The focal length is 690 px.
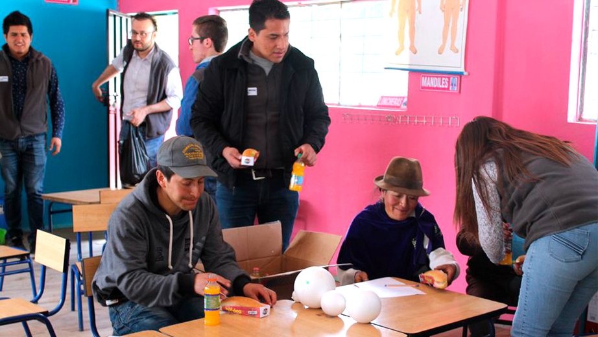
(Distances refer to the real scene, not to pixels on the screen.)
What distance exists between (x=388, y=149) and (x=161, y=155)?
257cm

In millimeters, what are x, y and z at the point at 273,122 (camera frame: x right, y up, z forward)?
(-139, 247, 3717)

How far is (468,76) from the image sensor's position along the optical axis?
4.49m

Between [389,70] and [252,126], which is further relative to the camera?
[389,70]

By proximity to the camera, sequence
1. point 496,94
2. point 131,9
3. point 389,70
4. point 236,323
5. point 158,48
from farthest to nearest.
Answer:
point 131,9 → point 158,48 → point 389,70 → point 496,94 → point 236,323

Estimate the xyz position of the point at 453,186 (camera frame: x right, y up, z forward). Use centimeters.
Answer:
(104, -12, 466)

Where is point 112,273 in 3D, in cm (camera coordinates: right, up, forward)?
(-72, -40, 265)

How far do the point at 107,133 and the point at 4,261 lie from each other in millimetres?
3594

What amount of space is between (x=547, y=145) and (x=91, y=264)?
1873 millimetres

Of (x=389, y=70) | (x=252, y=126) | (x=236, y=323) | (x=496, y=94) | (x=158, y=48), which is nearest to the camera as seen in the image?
(x=236, y=323)

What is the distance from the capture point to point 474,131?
2.67 meters

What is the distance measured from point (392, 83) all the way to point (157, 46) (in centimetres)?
221

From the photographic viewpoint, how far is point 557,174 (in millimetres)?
2525

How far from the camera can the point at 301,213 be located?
5.74 metres

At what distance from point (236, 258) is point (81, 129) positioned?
4.77 m

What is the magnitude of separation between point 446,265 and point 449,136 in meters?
1.76

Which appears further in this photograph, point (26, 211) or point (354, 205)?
point (26, 211)

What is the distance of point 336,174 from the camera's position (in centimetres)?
546

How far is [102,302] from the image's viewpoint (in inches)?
108

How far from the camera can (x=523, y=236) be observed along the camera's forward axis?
2.66 metres

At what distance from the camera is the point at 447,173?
4.67m

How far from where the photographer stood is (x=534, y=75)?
420cm
